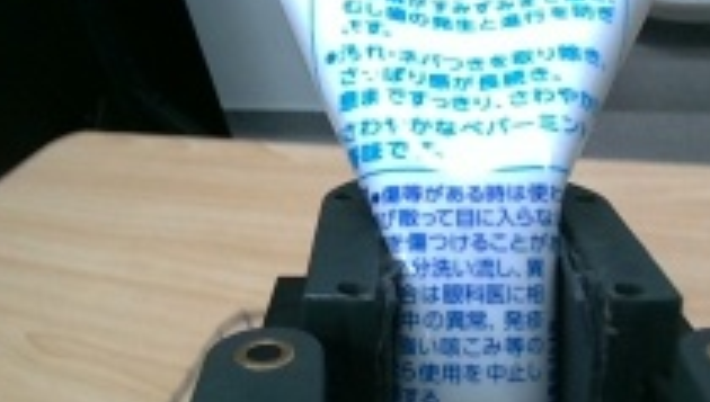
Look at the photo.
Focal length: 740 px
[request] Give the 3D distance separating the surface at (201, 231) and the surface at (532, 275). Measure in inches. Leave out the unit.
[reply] 13.5
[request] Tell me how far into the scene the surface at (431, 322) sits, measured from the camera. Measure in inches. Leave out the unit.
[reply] 3.4
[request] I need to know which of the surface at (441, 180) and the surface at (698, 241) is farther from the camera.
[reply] surface at (698, 241)
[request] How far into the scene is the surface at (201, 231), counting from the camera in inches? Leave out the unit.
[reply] 16.2
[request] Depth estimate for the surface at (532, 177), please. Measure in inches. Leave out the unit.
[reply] 3.5
